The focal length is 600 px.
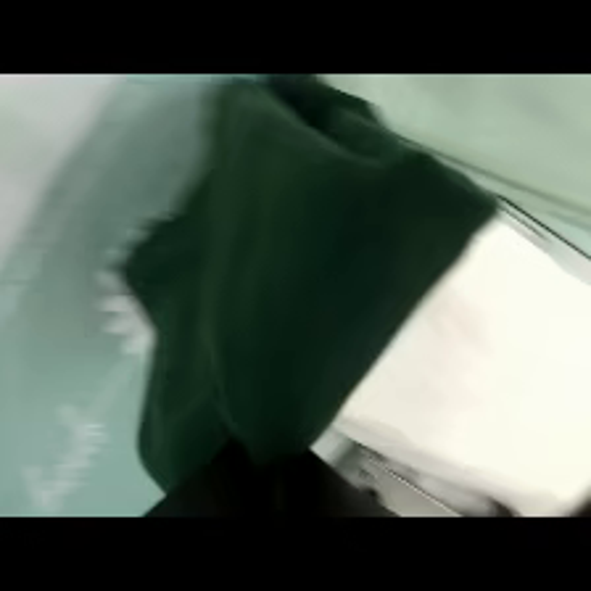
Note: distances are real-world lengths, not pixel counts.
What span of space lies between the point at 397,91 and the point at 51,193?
0.279 metres

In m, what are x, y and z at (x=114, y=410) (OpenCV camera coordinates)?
(-0.121, 0.070, 0.517)

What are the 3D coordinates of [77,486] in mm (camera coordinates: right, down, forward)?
(-158, 140, 536)

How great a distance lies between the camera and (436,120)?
0.426 m

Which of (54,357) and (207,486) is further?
(54,357)

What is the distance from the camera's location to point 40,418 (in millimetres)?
525

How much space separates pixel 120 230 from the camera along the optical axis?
0.485 m

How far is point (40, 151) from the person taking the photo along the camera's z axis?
485mm

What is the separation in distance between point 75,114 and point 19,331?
18.5 centimetres

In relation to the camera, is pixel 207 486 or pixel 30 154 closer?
pixel 207 486

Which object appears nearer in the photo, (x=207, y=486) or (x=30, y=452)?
(x=207, y=486)

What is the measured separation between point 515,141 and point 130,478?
1.332 feet

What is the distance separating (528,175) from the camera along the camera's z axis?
0.426 metres

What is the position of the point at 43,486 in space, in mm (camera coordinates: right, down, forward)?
(-189, 141, 538)

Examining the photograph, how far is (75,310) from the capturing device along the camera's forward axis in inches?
19.87

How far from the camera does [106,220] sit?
48.5cm

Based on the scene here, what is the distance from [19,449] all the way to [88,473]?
0.064 m

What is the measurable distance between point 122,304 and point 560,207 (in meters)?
0.337

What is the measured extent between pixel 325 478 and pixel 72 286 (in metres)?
0.396

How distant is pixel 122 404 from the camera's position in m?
0.515

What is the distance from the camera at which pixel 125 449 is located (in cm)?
52.3
